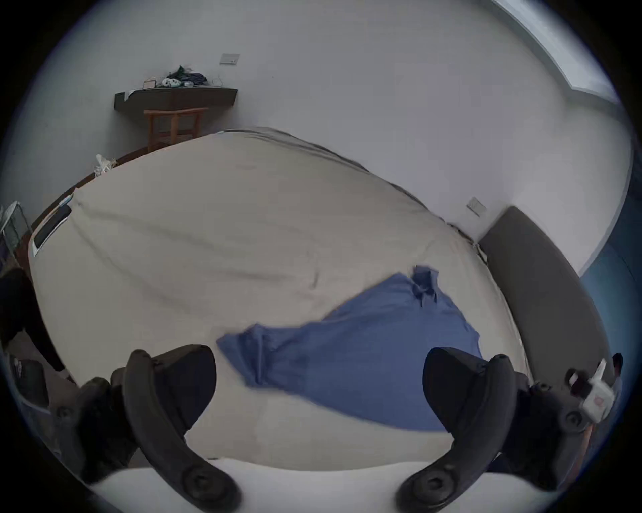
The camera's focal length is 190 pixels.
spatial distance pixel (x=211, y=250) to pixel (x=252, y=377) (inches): 9
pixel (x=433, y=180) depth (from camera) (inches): 44
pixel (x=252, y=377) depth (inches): 8
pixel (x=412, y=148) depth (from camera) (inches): 41
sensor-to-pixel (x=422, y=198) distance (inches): 49
